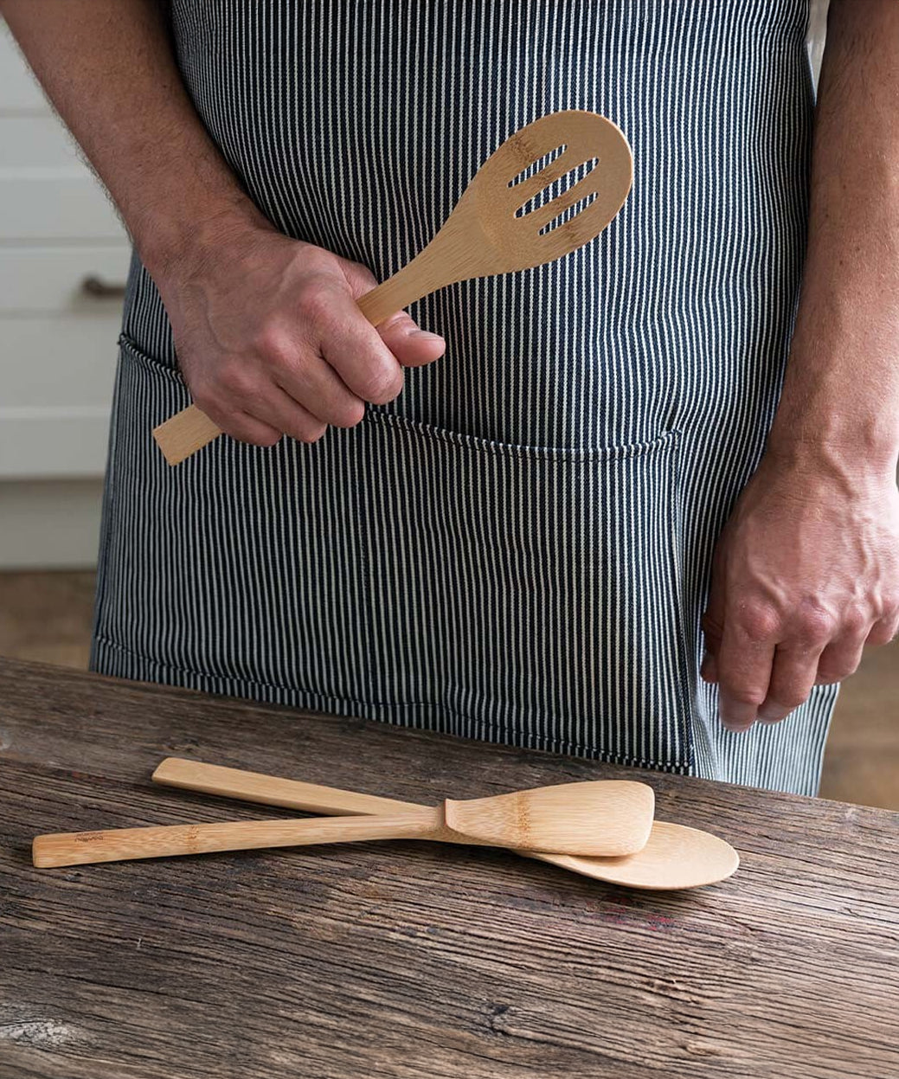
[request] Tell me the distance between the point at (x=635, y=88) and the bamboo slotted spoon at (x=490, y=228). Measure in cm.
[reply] 18.7 cm
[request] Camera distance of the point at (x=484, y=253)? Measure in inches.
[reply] 37.6 in
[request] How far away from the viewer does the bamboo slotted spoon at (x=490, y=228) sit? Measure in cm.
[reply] 94.8 cm
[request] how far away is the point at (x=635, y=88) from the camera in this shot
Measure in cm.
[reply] 107.4 cm
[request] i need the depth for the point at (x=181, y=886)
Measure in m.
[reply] 0.961 m
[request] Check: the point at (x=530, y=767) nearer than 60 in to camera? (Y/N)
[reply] Y
